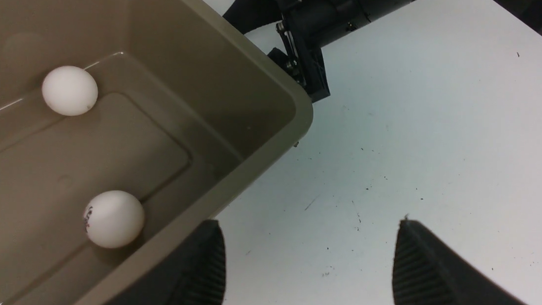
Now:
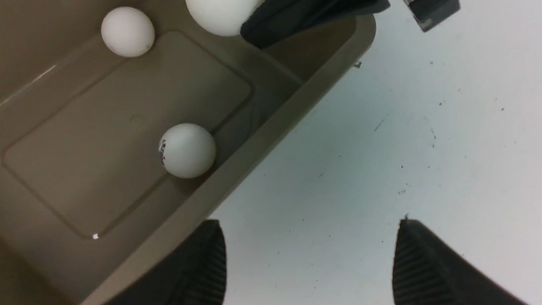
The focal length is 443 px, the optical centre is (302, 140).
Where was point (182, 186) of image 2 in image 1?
[103, 256]
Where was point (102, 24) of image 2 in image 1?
[44, 80]
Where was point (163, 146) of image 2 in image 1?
[89, 213]
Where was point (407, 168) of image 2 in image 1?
[333, 250]
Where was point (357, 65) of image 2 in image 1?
[295, 144]
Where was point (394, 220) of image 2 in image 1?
[316, 302]
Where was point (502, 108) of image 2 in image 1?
[422, 198]
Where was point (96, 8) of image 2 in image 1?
[40, 63]
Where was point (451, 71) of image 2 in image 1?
[378, 159]
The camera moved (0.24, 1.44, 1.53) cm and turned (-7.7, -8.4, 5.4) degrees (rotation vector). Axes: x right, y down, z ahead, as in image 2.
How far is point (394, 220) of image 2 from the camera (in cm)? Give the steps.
Match in image 1: (316, 302)
Lens distortion: small
With the camera's turn undone = (316, 302) rotated by (7.7, 8.4, -5.4) degrees = (392, 234)
Shift in y = 234 - 220 = 14 px
Pixels from centre = 234 - 140 = 94 px
Depth = (focal length * move down - pixels from centre * move ahead) / shift = (443 * 1.44 - 94 * 1.53) / 14 = (637.92 - 143.82) / 14 = 494.1 / 14 = 35.3 cm
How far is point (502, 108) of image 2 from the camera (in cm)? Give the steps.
Match in image 1: (422, 198)
Lens distortion: small
With the camera's turn undone = (422, 198) rotated by (7.7, 8.4, -5.4) degrees = (496, 124)
Shift in y = 124 - 108 = 16 px
Pixels from centre = 124 - 140 = -16 px
Depth = (focal length * move down - pixels from centre * move ahead) / shift = (443 * 1.44 - (-16) * 1.53) / 16 = (637.92 - (-24.48)) / 16 = 662.4 / 16 = 41.4 cm
